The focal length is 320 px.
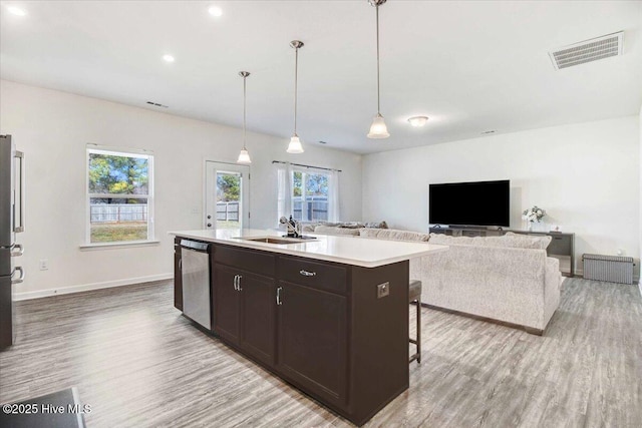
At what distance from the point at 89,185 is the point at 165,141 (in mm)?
1293

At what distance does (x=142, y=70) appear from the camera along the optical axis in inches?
143

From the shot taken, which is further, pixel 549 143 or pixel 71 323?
pixel 549 143

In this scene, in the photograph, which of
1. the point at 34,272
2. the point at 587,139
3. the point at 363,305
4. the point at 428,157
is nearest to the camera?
the point at 363,305

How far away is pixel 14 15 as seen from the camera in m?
2.61

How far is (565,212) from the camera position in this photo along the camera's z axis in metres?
5.88

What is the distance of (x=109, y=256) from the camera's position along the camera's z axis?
481cm

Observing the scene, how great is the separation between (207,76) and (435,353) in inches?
149

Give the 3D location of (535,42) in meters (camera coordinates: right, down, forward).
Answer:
(1.97, -1.58, 2.94)

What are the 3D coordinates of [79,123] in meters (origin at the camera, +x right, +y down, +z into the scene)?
(-3.43, -1.28, 4.54)

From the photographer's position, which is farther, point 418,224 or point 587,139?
point 418,224

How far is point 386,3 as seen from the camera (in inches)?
95.2

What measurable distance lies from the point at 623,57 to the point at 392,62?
89.5 inches

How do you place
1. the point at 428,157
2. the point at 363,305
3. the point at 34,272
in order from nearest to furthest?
1. the point at 363,305
2. the point at 34,272
3. the point at 428,157

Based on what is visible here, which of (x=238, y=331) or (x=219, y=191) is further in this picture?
(x=219, y=191)

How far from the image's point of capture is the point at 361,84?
3980 millimetres

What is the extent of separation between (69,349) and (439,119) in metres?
5.72

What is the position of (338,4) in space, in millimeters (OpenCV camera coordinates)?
(134, -1601, 2441)

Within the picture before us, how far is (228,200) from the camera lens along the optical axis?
245 inches

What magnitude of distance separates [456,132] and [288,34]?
184 inches

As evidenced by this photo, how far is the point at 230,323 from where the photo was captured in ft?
8.94

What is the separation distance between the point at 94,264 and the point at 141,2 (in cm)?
377

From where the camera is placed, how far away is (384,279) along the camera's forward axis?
1.95 meters
